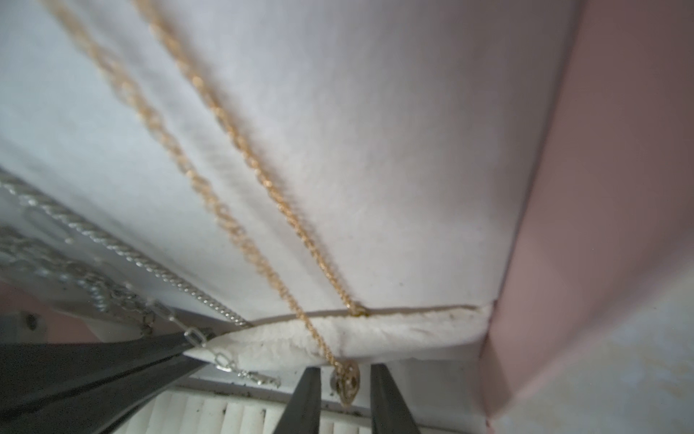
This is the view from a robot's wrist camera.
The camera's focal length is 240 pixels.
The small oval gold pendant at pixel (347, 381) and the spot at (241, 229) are 7.0cm apart.
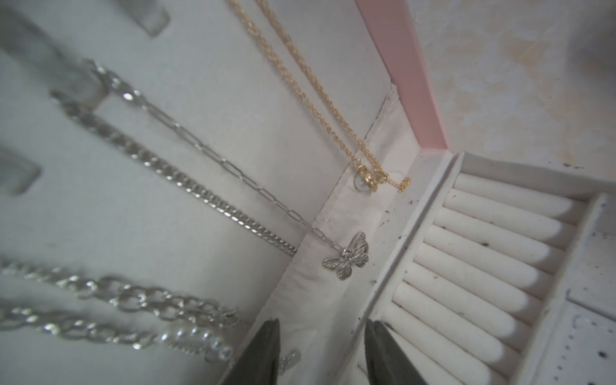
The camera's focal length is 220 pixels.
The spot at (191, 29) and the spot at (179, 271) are 6.8cm apart.
